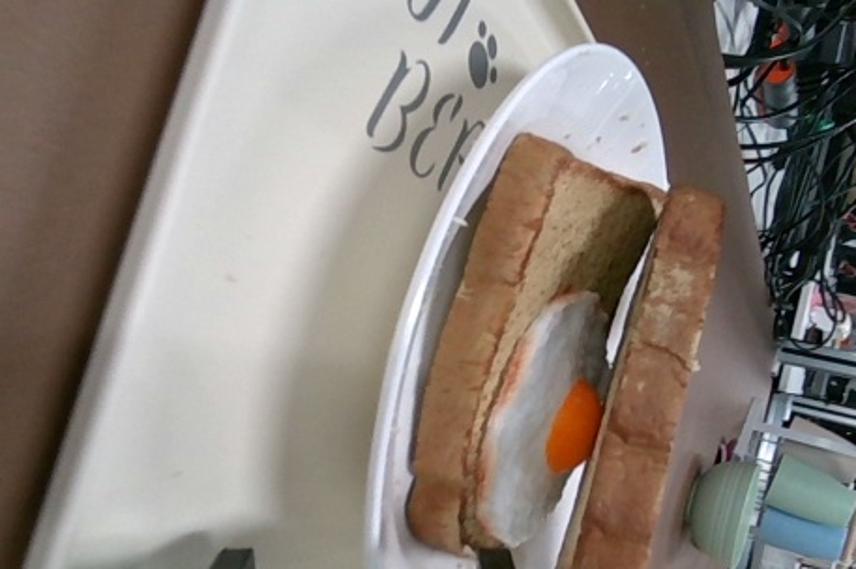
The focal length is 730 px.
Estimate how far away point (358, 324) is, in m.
0.203
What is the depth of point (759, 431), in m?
1.100
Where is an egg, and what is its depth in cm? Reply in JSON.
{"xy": [544, 423], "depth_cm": 23.8}
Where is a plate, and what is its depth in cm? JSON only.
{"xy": [589, 102], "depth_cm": 24.6}
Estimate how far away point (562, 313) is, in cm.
23.9
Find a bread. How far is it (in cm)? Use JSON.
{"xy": [605, 545], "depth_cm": 19.3}
